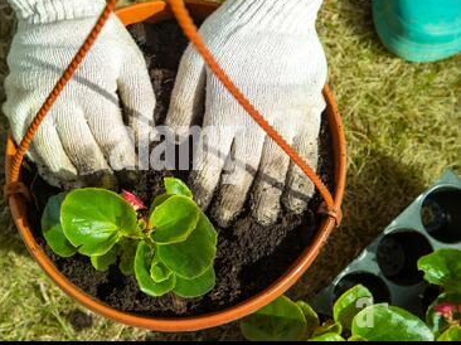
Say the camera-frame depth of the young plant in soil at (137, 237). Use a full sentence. The distance from the camera to the young plant in soil at (137, 237) comes out to 812 millimeters.
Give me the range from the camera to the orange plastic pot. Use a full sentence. The photo places the orange plastic pot at a depth of 855 millimeters.
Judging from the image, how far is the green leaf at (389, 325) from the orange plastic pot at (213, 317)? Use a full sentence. The green leaf at (389, 325) and the orange plastic pot at (213, 317) are 158 millimeters apart.
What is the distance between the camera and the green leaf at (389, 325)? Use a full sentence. The distance from the camera to the green leaf at (389, 325) is 877 millimeters.
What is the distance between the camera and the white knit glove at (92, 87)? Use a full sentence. The white knit glove at (92, 87) sits 870 millimeters from the camera.
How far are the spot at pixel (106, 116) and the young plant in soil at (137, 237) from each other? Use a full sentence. The spot at pixel (106, 116) and the young plant in soil at (137, 237) are 120 millimeters apart.
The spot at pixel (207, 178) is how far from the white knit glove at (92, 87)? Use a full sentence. The direct distance between the white knit glove at (92, 87) and the spot at pixel (207, 178) works out to 128 millimeters.
